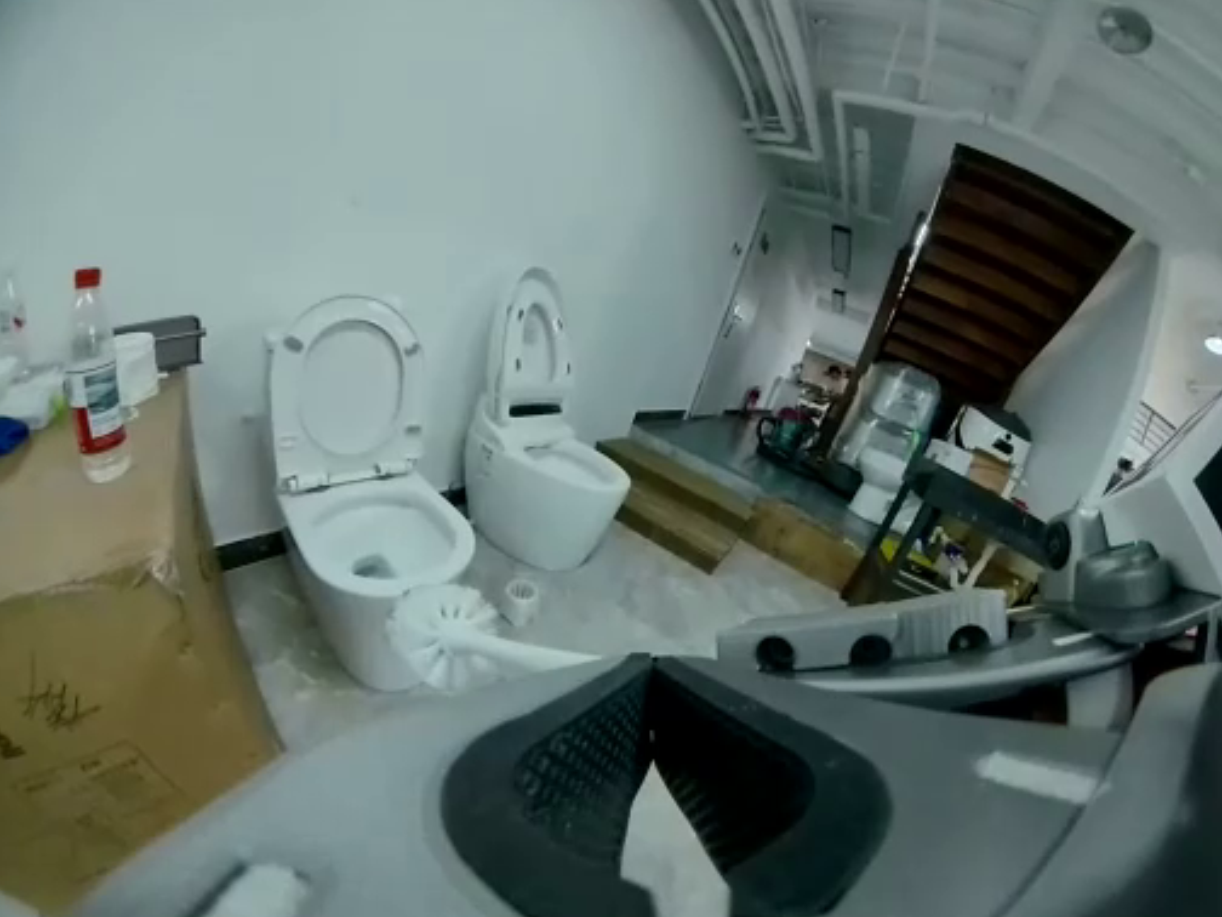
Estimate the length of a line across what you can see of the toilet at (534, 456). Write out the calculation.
Physical span ≈ 84.1 cm
Opposite edges: (490, 339), (576, 566)
Span in pixels = √((576 − 490)² + (566 − 339)²) = 243 px
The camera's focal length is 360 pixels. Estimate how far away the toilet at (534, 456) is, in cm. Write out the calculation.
Depth = focal length × physical span ÷ span in pixels = 360 × 84.1 ÷ 243 = 124.6 cm
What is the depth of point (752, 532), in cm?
197.7
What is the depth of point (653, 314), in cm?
207.5
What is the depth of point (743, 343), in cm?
361.4
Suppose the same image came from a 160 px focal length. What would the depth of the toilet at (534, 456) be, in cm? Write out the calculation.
Depth = focal length × physical span ÷ span in pixels = 160 × 84.1 ÷ 243 = 55.4 cm
